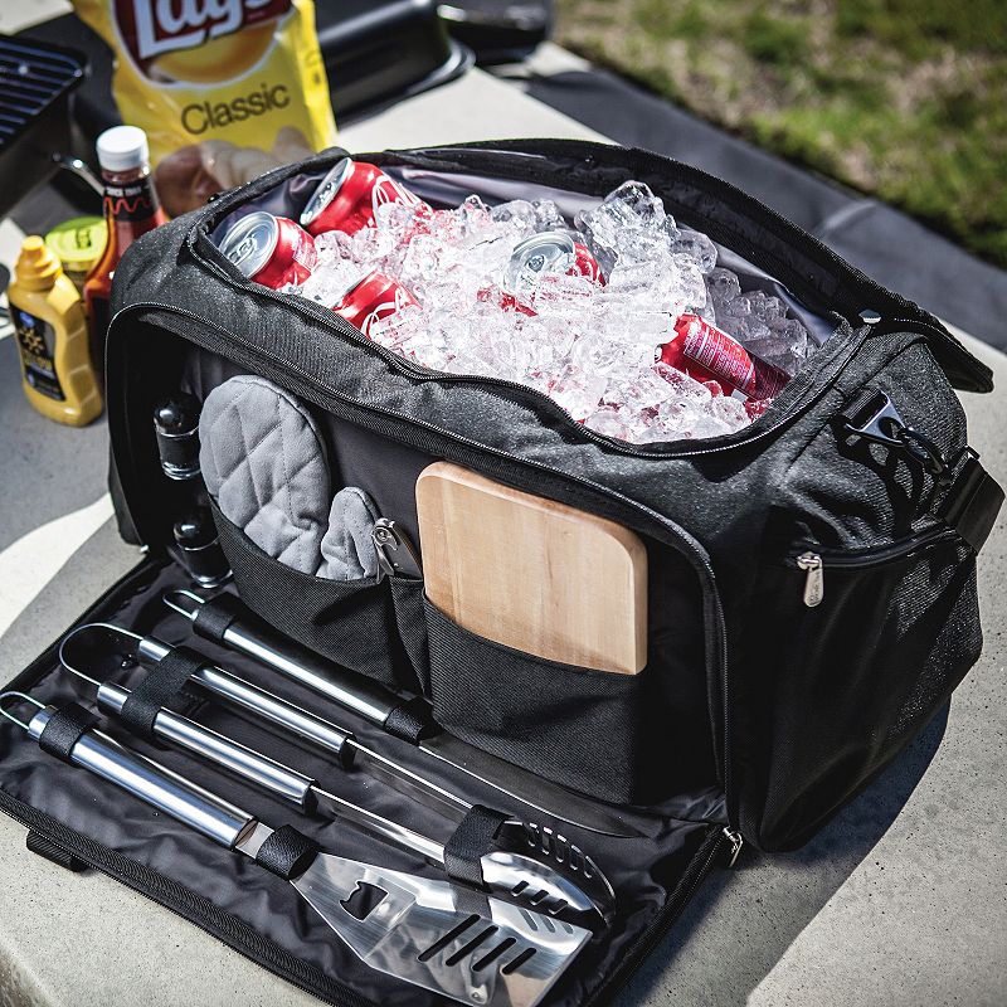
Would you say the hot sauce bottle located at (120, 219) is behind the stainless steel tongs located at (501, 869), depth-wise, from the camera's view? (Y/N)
Y.

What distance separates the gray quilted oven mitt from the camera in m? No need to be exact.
1.2m.

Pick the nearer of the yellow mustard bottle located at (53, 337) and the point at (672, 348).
The point at (672, 348).

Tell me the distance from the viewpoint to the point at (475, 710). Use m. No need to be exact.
1.2m.

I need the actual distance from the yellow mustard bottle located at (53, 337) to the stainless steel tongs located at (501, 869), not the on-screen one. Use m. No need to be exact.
0.6m.

